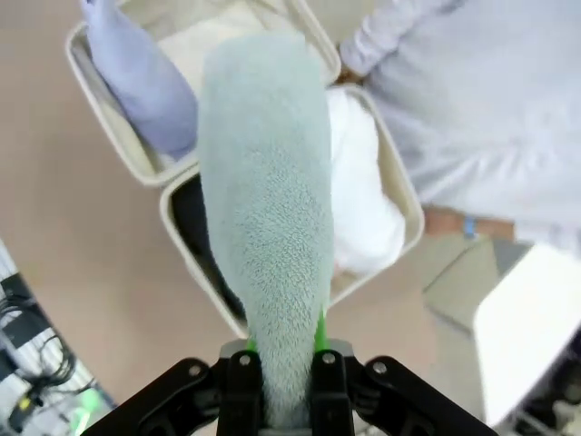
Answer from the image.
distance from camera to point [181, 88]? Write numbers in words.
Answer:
three hundred sixty-six millimetres
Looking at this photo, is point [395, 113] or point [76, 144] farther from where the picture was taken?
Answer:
point [395, 113]
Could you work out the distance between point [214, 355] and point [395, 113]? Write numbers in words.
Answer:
five hundred five millimetres
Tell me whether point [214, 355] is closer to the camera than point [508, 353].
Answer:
yes
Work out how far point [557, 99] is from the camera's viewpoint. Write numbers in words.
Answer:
two hundred seventy-one millimetres
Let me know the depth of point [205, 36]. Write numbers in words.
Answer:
four hundred twenty-two millimetres
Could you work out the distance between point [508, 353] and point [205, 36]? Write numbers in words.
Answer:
one thousand one hundred five millimetres
